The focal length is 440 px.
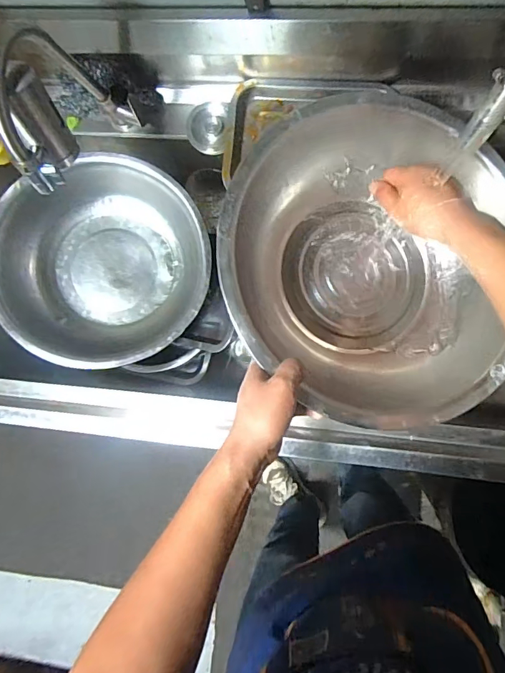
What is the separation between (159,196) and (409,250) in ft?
1.394

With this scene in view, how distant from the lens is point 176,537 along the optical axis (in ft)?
1.261

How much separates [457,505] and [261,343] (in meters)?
0.785

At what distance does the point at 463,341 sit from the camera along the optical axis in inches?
22.38

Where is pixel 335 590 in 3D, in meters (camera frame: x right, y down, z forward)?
(0.118, 0.355, 0.634)

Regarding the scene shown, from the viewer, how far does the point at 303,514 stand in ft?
3.901

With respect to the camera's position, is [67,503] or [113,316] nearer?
[113,316]

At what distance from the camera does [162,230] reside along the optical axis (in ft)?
2.631

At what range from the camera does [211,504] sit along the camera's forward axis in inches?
15.51

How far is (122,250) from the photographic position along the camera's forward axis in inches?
31.84

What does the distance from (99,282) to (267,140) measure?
448 millimetres

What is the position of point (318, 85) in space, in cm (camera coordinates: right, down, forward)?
(10.0, -38.5, 64.3)

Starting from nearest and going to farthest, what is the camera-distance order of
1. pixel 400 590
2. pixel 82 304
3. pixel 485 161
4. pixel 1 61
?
pixel 1 61 < pixel 485 161 < pixel 400 590 < pixel 82 304

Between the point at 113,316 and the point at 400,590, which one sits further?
the point at 113,316

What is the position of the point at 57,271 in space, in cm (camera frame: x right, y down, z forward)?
(-34.5, -11.8, 79.9)

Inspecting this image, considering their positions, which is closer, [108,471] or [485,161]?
[485,161]

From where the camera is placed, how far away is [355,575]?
0.673m

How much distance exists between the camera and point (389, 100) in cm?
49.5

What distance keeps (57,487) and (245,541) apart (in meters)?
0.959

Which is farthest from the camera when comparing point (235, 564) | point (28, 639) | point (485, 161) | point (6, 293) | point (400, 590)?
point (28, 639)

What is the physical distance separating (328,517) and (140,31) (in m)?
1.345

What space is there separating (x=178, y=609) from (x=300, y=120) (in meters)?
0.494

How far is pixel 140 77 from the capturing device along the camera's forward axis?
66.4 centimetres
